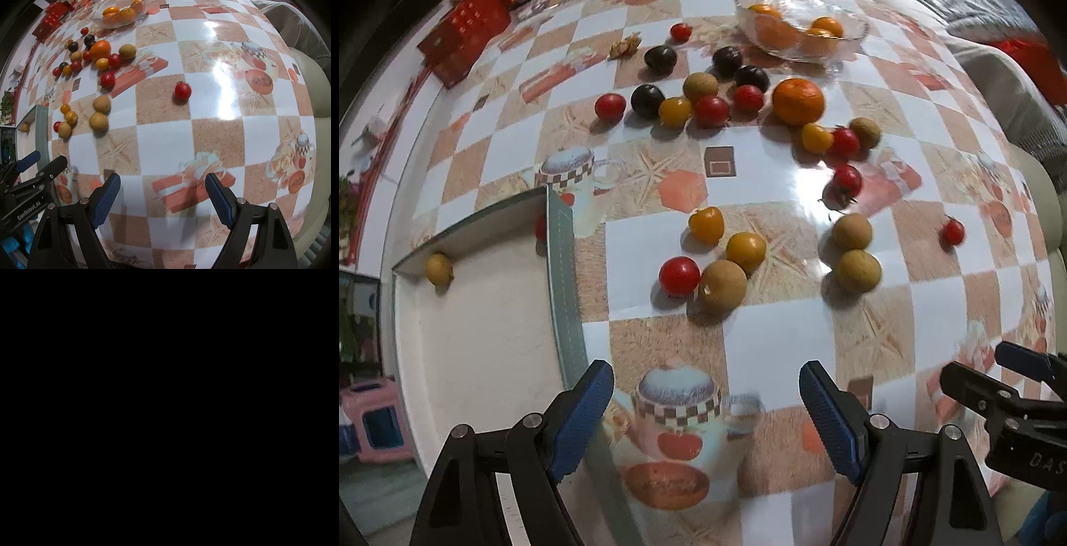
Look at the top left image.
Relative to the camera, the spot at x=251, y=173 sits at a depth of 133 millimeters.
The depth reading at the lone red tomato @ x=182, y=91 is 135 millimeters.
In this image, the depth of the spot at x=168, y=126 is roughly 151 millimeters.
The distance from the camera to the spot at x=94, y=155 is 168 millimeters.
